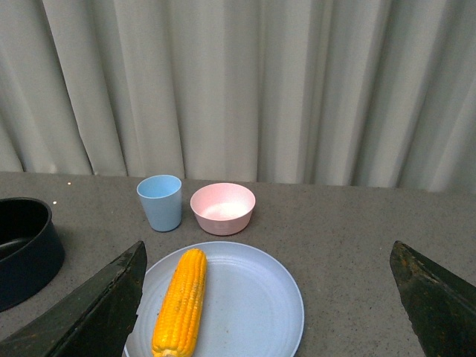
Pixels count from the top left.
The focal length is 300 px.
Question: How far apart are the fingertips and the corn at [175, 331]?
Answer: 27.1 cm

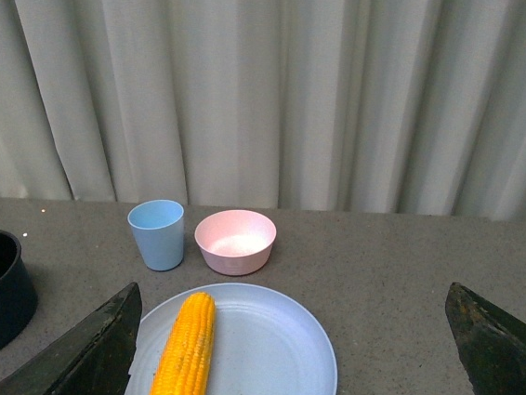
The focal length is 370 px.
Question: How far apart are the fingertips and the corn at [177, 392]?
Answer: 27.1 cm

